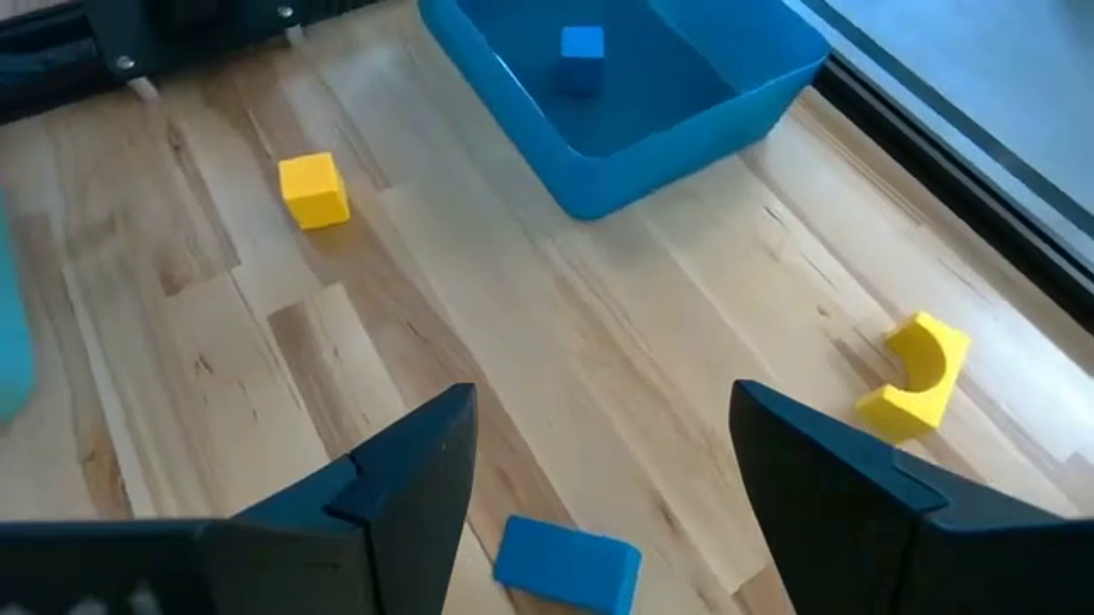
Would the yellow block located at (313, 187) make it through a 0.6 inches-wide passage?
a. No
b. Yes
a.
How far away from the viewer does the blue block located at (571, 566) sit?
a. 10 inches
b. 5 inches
a.
